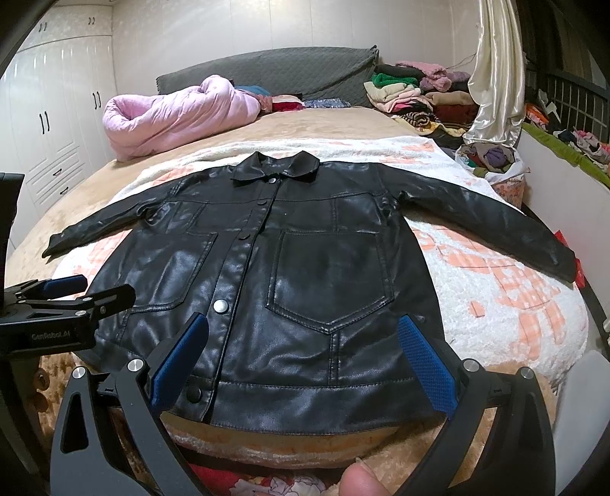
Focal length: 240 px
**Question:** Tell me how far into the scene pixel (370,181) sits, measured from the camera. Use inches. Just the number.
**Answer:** 16.2

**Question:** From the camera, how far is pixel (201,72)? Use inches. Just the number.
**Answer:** 62.4

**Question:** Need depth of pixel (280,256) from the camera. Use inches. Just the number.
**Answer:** 10.6

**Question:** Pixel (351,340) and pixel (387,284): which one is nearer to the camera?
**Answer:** pixel (351,340)

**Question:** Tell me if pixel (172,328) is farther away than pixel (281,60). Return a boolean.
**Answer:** False

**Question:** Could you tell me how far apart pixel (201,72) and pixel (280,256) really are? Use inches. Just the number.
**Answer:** 92.9

